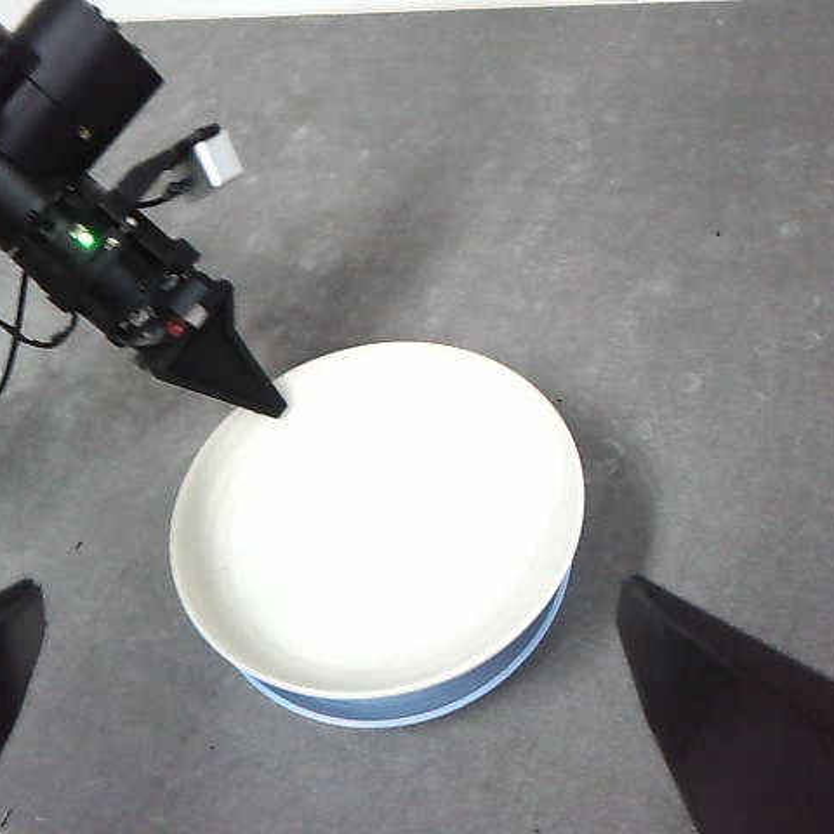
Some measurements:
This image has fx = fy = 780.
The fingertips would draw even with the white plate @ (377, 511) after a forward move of 26.4 cm.
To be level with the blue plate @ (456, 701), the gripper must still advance 17.7 cm.
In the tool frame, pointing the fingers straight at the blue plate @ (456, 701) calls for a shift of 5.6 cm right and 17.5 cm down.
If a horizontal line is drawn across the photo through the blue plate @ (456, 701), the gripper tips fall above it.
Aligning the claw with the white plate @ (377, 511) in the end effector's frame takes 2.5 cm right and 12.6 cm down.
